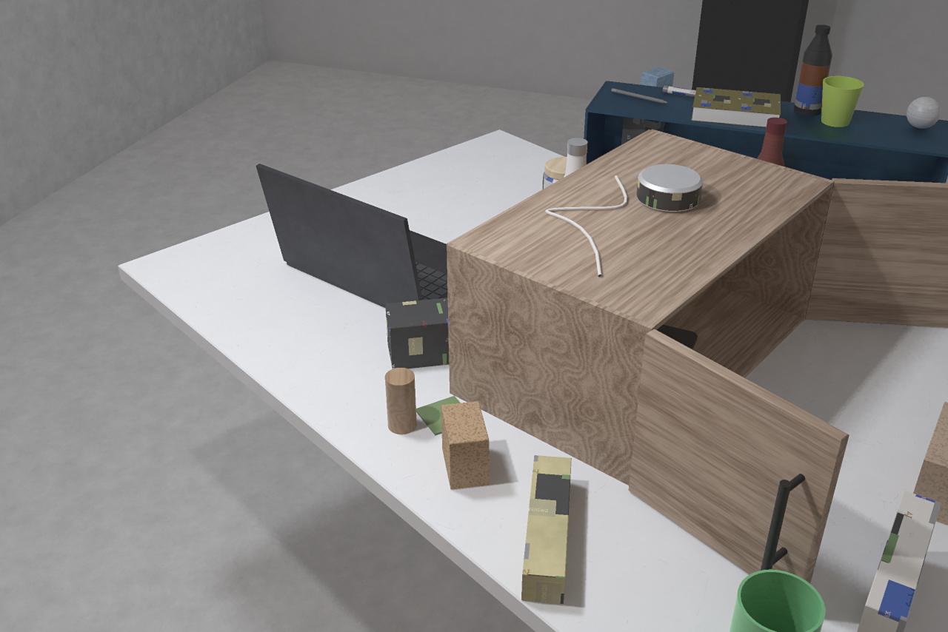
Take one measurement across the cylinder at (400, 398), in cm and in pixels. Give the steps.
Real span ≈ 8.7 cm
Edge pixels: (399, 368), (402, 433)
Span in the image = √((402 - 399)² + (433 - 368)²) = 65 px
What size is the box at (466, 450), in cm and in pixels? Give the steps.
Real span ≈ 10.2 cm
Edge pixels: (461, 402), (470, 487)
Span in the image = √((470 - 461)² + (487 - 402)²) = 85 px
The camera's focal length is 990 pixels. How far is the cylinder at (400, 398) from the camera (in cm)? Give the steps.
Distance from the camera = focal length · real span / span in the image = 990 · 8.7 / 65 = 132.5 cm
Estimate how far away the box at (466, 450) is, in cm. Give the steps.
Distance from the camera = focal length · real span / span in the image = 990 · 10.2 / 85 = 118.8 cm
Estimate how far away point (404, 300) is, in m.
1.490
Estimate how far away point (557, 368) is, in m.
1.196
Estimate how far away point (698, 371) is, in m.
1.027
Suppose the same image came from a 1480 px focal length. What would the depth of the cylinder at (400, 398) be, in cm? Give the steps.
Distance from the camera = focal length · real span / span in the image = 1480 · 8.7 / 65 = 198.1 cm
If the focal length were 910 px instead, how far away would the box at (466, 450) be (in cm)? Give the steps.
Distance from the camera = focal length · real span / span in the image = 910 · 10.2 / 85 = 109.2 cm
